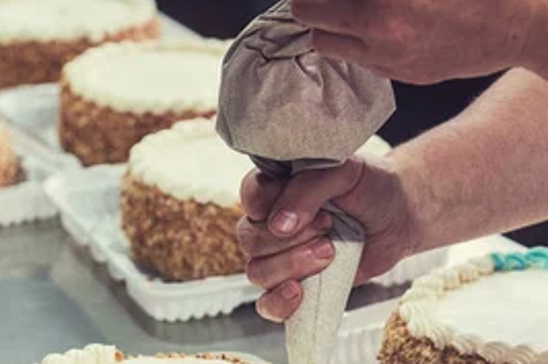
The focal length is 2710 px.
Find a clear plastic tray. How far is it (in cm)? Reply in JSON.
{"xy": [155, 293], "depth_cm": 197.8}
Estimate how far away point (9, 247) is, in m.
2.15
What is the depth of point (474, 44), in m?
1.42
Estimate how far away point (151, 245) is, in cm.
203.9
